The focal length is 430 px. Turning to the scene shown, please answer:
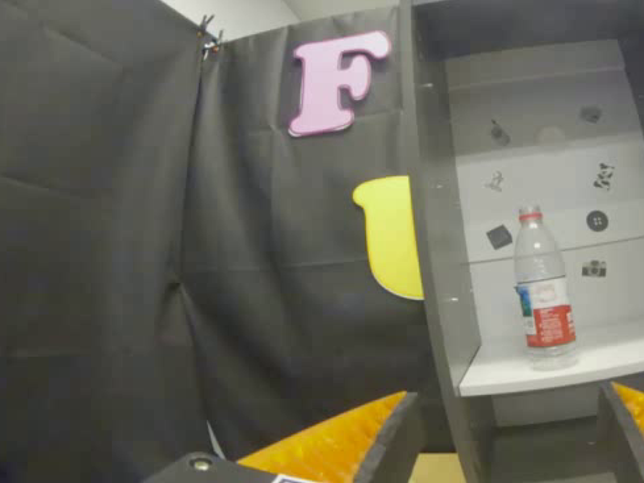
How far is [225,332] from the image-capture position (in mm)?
681

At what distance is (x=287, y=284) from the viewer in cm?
62.8

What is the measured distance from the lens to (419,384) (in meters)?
0.533

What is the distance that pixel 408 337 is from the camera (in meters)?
0.547

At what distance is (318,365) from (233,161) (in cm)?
37.1

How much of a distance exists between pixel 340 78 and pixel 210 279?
42.0cm

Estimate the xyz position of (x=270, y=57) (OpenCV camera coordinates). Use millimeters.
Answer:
(-112, -336, 657)

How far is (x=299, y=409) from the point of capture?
616mm

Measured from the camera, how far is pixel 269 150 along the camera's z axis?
2.122 ft

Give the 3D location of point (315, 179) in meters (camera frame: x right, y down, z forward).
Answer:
(-0.011, -0.100, 0.616)

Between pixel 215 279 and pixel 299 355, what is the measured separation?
196mm

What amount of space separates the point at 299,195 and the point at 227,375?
14.24 inches

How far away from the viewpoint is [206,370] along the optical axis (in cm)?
70.0

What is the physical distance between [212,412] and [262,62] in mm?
677

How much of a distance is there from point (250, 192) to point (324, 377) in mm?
325

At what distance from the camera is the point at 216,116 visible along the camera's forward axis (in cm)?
69.0

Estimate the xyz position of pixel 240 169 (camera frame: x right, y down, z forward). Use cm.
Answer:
(-13.7, -12.2, 66.8)

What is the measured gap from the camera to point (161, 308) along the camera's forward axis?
71.4 centimetres
